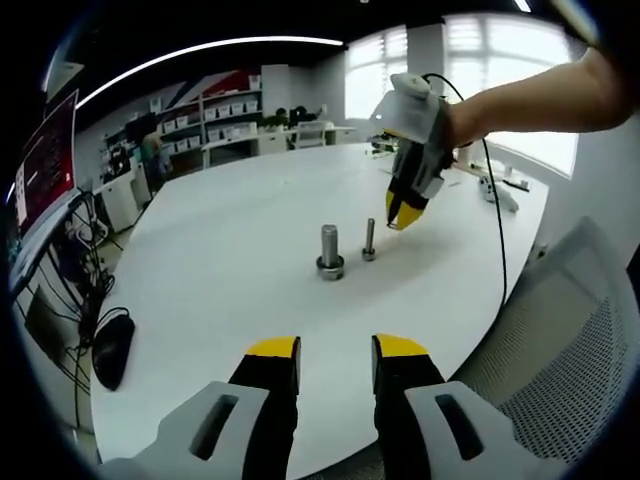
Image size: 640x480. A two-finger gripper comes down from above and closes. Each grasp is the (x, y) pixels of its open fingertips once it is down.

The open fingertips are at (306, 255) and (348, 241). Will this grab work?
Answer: Yes

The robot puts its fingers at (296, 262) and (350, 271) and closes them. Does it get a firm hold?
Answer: No

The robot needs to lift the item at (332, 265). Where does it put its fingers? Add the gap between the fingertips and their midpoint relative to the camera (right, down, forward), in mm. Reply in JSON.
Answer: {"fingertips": [[313, 249], [345, 252]], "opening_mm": 40, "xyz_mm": [-4, 9, 256]}

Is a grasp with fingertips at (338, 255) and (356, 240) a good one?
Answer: No

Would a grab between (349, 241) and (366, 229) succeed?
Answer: No

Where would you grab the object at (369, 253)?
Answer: [[359, 242], [379, 237]]

